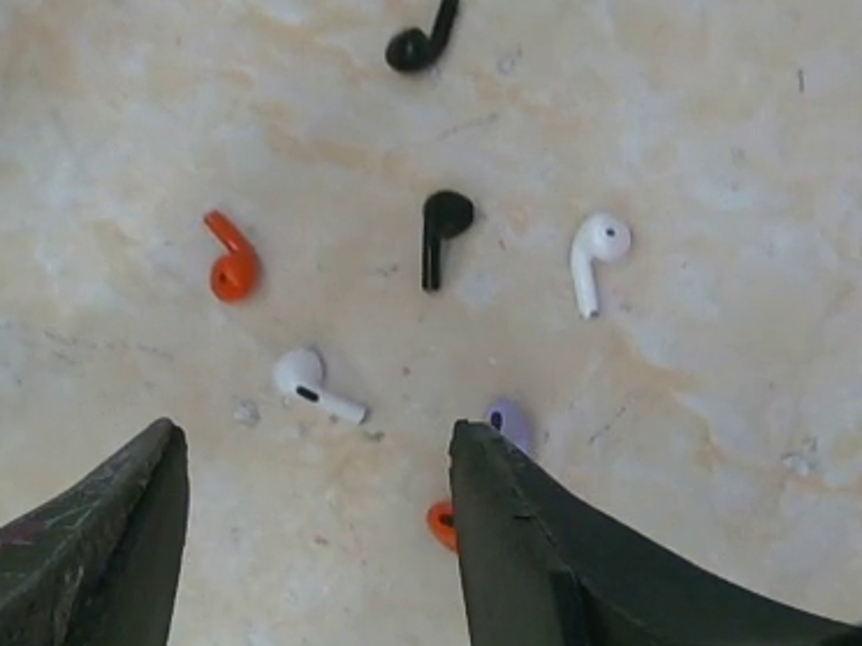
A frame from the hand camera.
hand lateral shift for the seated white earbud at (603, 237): Right: 3 inches
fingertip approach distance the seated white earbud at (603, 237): 5 inches
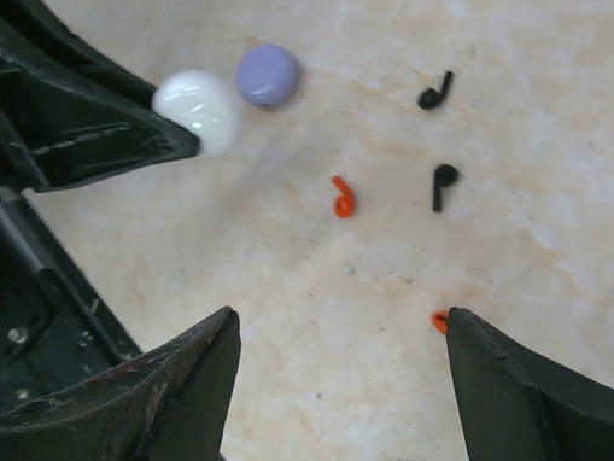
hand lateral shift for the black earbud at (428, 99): Right: 2 inches
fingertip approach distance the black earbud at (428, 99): 8 inches
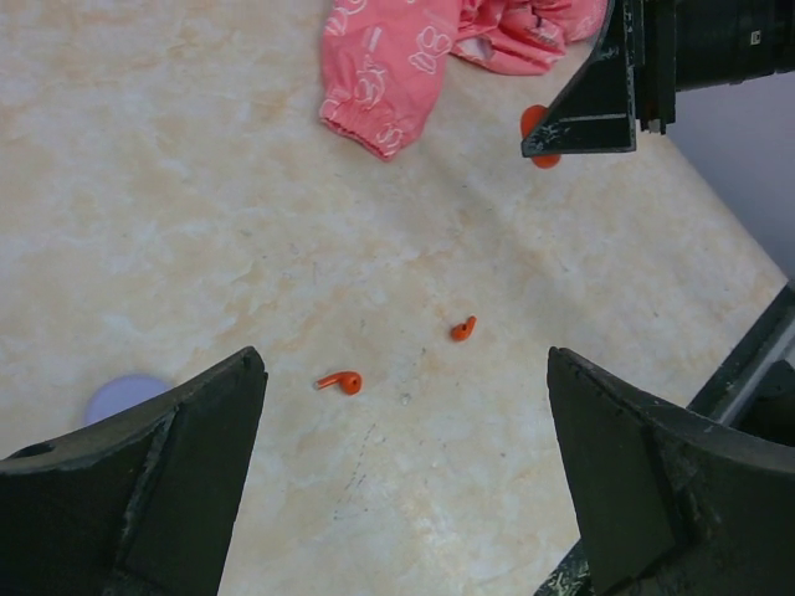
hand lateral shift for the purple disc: Left: 7 inches
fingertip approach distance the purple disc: 2 inches
